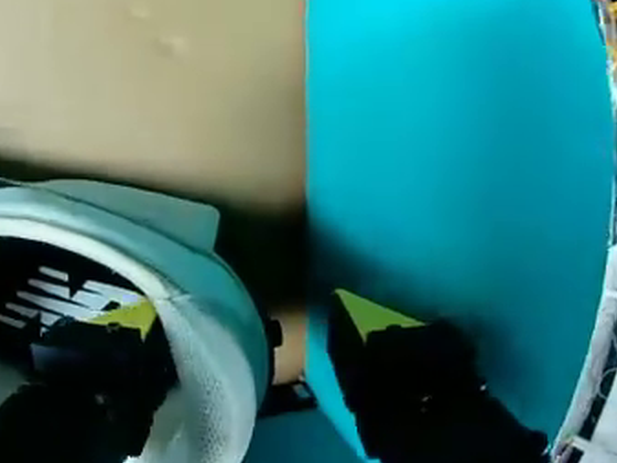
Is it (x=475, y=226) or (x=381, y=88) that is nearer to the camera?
(x=475, y=226)

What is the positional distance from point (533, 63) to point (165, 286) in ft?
0.303

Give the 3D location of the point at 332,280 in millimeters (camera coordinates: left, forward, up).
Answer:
(-11, 170, -22)

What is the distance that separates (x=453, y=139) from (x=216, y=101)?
0.380 ft

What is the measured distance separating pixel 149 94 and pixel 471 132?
0.456 ft

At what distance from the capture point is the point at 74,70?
0.473 ft

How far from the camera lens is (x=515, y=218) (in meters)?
0.079

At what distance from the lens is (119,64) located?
15.1 centimetres

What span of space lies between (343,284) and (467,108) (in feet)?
0.303

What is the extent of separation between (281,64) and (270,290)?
112 mm

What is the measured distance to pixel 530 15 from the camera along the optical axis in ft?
0.210

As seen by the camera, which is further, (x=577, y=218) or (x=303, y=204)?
(x=303, y=204)

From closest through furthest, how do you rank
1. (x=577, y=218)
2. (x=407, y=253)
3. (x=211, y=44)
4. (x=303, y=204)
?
(x=577, y=218) < (x=407, y=253) < (x=211, y=44) < (x=303, y=204)

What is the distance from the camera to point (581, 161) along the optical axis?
61mm

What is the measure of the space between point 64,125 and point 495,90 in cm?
17.1

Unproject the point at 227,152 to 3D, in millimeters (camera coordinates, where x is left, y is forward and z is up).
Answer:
(37, 175, 36)

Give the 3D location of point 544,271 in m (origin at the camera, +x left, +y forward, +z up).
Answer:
(-0.051, 0.072, -0.011)

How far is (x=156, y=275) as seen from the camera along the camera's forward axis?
8.0 centimetres

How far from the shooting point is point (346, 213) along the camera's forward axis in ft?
0.508

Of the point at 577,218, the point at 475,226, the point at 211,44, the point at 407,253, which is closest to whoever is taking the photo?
the point at 577,218

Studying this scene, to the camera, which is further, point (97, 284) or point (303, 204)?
point (303, 204)

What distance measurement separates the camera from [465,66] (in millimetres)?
86

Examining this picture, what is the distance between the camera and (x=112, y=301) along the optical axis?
13.1 centimetres
